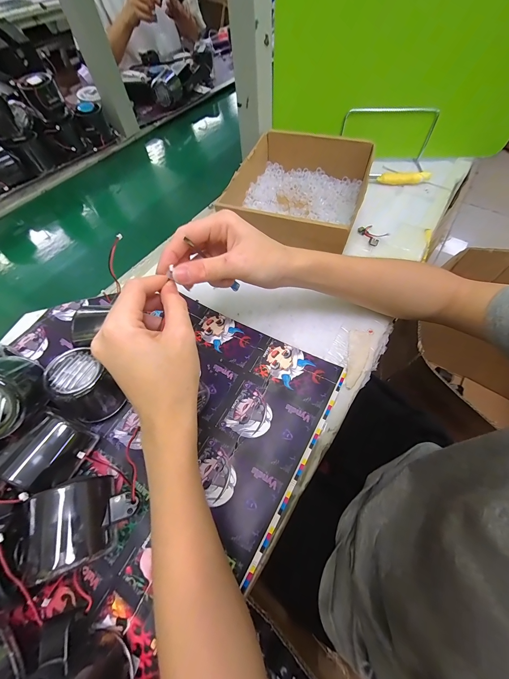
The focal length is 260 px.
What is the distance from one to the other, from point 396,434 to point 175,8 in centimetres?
145.3

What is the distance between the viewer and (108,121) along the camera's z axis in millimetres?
583

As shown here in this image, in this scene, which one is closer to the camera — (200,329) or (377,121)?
(200,329)

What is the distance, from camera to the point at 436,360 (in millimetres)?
1017

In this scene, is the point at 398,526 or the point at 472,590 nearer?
the point at 472,590

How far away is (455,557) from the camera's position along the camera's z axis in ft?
0.685

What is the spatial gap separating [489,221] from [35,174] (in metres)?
1.894

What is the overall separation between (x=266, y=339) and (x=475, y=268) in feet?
2.347

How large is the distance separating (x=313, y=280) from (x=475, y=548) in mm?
247

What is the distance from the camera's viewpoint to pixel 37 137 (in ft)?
1.614

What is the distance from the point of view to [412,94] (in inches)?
15.41

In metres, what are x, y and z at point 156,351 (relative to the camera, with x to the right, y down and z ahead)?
(-0.064, 0.008, 0.173)

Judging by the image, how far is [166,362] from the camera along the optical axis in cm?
17.5

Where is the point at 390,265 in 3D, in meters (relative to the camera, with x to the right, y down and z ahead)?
(0.142, -0.078, 0.276)

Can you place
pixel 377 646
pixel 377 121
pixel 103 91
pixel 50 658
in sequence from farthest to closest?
pixel 103 91 → pixel 377 121 → pixel 377 646 → pixel 50 658

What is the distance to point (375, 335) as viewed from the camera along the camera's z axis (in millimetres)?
308

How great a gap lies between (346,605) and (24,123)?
951 mm

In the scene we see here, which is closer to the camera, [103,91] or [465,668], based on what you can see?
[465,668]

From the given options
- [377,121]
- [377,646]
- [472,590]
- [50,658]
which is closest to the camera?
[50,658]

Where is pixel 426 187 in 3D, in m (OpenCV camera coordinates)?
(0.283, -0.250, 0.433)

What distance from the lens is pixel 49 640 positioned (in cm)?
16.5

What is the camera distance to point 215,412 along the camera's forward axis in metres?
0.271

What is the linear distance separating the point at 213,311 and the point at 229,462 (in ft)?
0.570
